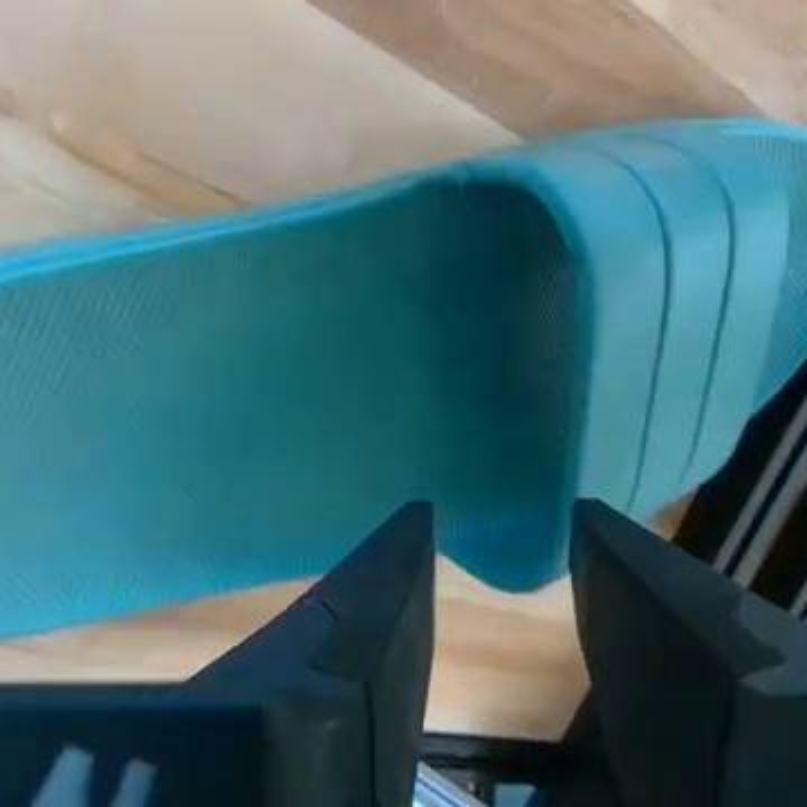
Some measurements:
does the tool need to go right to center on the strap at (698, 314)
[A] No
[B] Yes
B
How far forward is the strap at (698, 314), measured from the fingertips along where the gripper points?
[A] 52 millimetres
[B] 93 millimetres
A
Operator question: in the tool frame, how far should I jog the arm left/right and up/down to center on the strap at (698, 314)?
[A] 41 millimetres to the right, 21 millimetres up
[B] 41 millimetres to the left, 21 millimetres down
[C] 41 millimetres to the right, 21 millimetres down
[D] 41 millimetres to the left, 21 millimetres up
A
